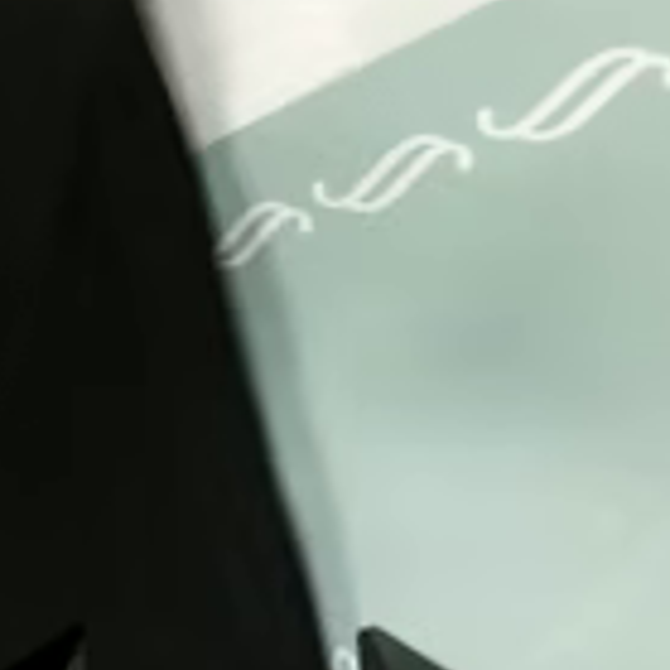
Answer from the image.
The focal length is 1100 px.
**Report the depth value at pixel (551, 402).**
0.211 meters

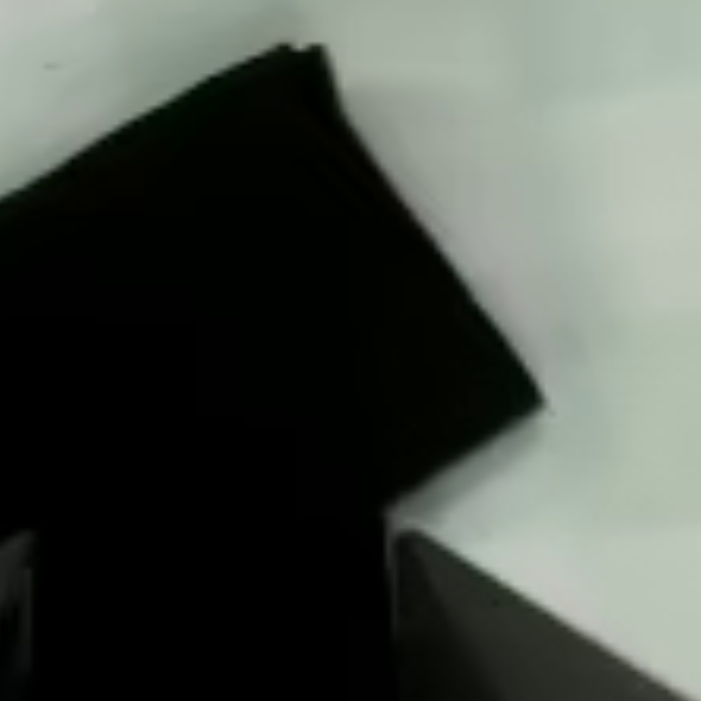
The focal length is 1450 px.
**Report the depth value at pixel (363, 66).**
0.281 meters

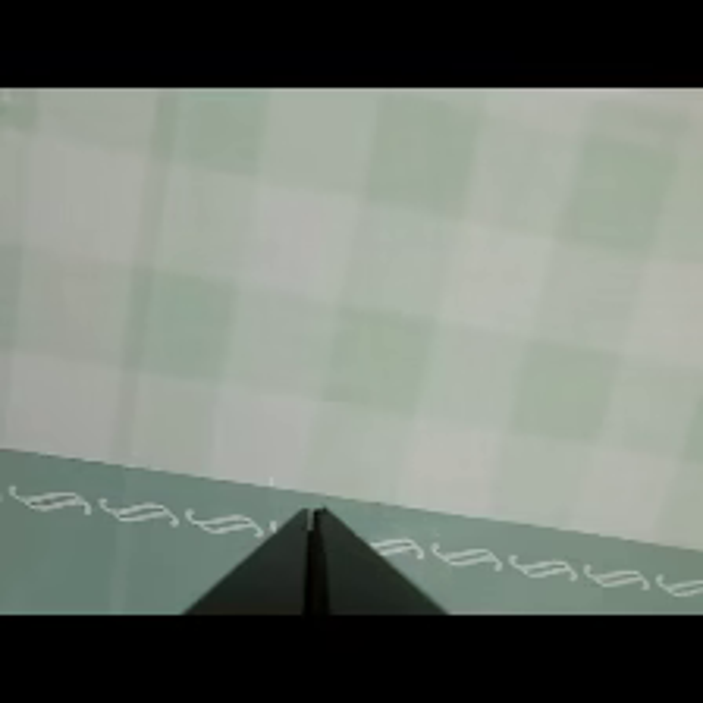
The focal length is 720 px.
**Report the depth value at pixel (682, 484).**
0.339 meters

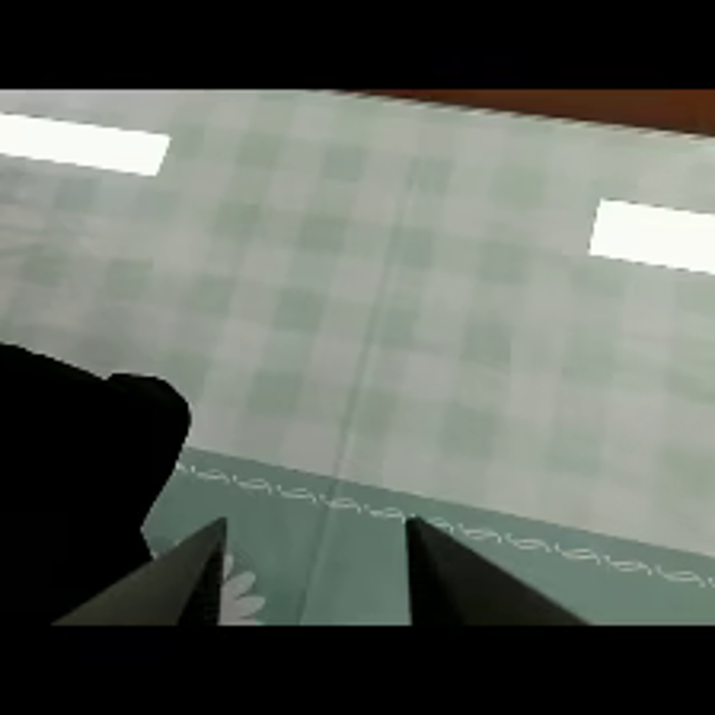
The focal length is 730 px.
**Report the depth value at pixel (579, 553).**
0.530 meters

